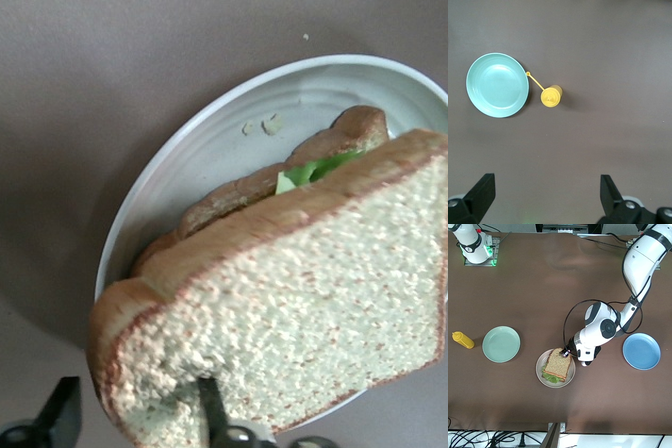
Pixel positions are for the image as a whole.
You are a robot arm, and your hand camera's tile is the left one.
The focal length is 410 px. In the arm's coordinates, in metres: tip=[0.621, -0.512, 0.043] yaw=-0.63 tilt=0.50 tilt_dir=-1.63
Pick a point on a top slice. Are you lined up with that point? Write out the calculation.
Top slice: at (300, 314)
Spot straight below the gripper: (139, 399)
Gap right in the image ≈ 0.060 m
Gap up in the image ≈ 0.037 m
Image right, in the arm's axes = (cos(yaw), sin(yaw)) = (cos(-0.63), sin(-0.63)) = (0.808, -0.589)
Image up, in the arm's axes = (-sin(yaw), cos(yaw)) = (0.589, 0.808)
Move = gap right · image right + gap up · image up = 0.060 · (0.808, -0.589) + 0.037 · (0.589, 0.808) = (0.070, -0.005) m
Target = tip + move = (0.621, -0.512) + (0.070, -0.005) = (0.691, -0.517) m
Length of the move = √(0.070² + (-0.005)²) = 0.070 m
Lined up (within 0.02 m)? 0.070 ≥ 0.02, so no
